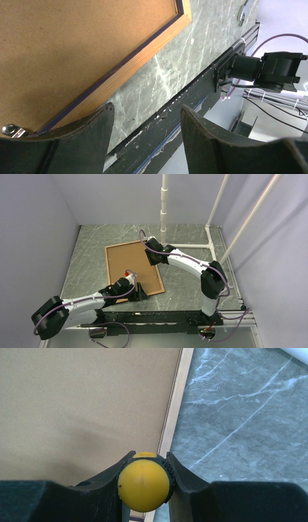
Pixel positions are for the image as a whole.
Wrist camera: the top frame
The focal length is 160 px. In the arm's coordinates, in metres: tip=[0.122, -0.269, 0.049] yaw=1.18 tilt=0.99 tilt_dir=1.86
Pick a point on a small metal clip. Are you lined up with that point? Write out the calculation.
Small metal clip: pixel (10, 129)
Going straight down, the gripper lands at: (120, 95)
Offset right in the image: about -0.094 m
Offset up in the image: about 0.007 m (measured parallel to the ground, though from here the point appears below the landing spot)
Image right, in the arm's axes = (cos(yaw), sin(yaw)) = (cos(1.18), sin(1.18)) = (0.381, 0.925)
Image up, in the arm's axes = (-sin(yaw), cos(yaw)) = (-0.925, 0.381)
Move = offset right * image right + offset up * image up = -0.094 * (0.381, 0.925) + 0.007 * (-0.925, 0.381) = (-0.042, -0.084) m
New position = tip + move = (0.122, -0.269) + (-0.042, -0.084) = (0.080, -0.353) m
Distance to move = sqrt((-0.042)^2 + (-0.084)^2) = 0.094 m
Lined up (within 0.02 m)? 0.094 >= 0.02, so no
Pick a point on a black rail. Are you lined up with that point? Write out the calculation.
Black rail: pixel (170, 122)
Going straight down, the gripper lands at: (120, 95)
Offset right in the image: about 0.100 m
Offset up in the image: about -0.080 m
Image right, in the arm's axes = (cos(yaw), sin(yaw)) = (cos(1.18), sin(1.18)) = (0.381, 0.925)
Image up, in the arm's axes = (-sin(yaw), cos(yaw)) = (-0.925, 0.381)
Move = offset right * image right + offset up * image up = 0.100 * (0.381, 0.925) + (-0.080) * (-0.925, 0.381) = (0.112, 0.062) m
New position = tip + move = (0.122, -0.269) + (0.112, 0.062) = (0.234, -0.207) m
Distance to move = sqrt(0.112^2 + 0.062^2) = 0.128 m
Lined up (within 0.02 m)? 0.128 >= 0.02, so no
